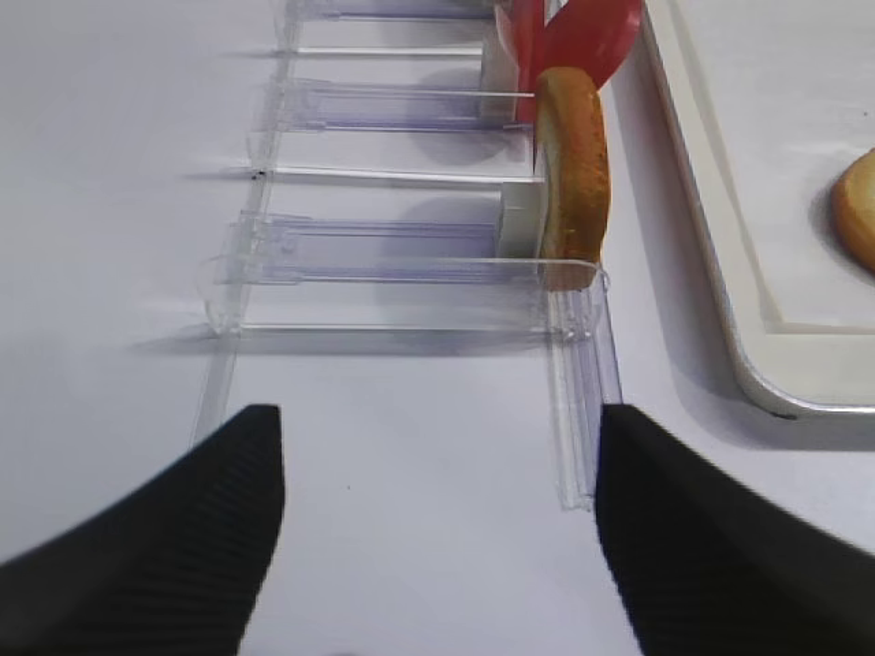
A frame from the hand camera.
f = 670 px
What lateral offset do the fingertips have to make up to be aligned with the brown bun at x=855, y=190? 0.219 m right
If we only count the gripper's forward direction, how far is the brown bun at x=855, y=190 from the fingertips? 0.244 m
